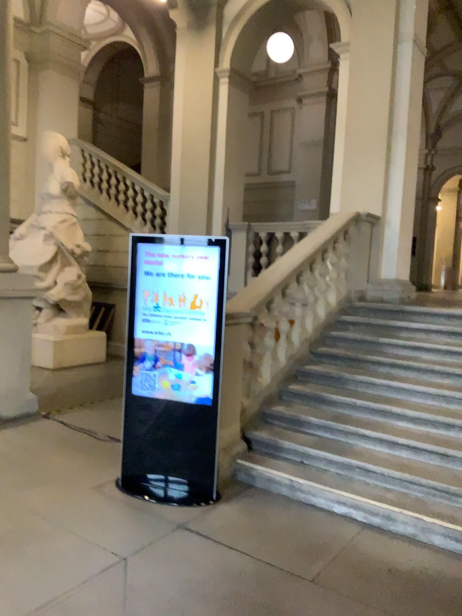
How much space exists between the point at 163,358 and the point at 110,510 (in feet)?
3.44

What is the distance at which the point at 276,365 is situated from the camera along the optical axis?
4.74 metres

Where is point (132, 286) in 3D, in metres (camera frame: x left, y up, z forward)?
(0.71, 0.14, 3.69)

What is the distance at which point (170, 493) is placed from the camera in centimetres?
354

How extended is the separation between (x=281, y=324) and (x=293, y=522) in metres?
1.91

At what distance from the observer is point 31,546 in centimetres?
286

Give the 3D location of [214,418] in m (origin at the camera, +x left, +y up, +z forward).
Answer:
(0.13, -0.80, 3.65)

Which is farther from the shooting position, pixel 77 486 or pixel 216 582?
pixel 77 486

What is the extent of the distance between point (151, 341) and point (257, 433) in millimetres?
1270

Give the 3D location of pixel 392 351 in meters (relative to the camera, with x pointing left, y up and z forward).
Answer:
(-1.52, -0.43, 4.89)

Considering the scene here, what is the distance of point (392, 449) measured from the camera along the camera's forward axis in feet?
12.3

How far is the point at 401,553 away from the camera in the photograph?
3000 mm

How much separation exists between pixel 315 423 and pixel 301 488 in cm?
75

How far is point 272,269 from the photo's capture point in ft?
15.4

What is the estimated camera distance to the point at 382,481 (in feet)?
11.6

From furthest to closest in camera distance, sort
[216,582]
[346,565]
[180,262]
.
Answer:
[180,262]
[346,565]
[216,582]

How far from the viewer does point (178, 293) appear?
11.8 ft

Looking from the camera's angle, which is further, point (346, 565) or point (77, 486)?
point (77, 486)

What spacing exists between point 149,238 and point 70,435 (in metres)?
2.10

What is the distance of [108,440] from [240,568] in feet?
7.06

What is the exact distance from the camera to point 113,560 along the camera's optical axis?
2764 mm

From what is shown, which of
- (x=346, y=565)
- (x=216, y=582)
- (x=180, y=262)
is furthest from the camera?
(x=180, y=262)

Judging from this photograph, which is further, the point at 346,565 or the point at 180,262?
the point at 180,262
